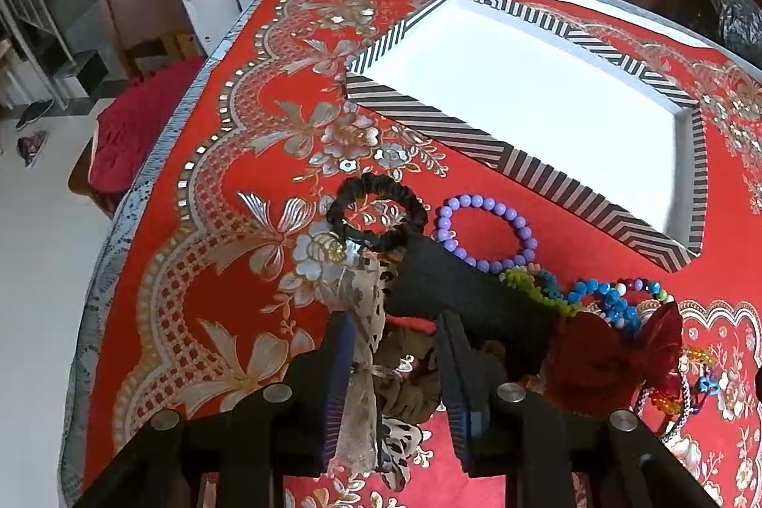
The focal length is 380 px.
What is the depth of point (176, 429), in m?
0.06
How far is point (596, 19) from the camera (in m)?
0.45
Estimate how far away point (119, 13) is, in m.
0.68
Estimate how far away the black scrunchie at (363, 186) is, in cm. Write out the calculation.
True size ≈ 5.2 cm
Edge pixels: (362, 244), (396, 181)
Apparent size = sqrt((396 - 362)^2 + (244 - 181)^2) = 72 px
Distance from the camera = focal length * true size / apparent size = 380 * 5.2 / 72 = 27.4 cm
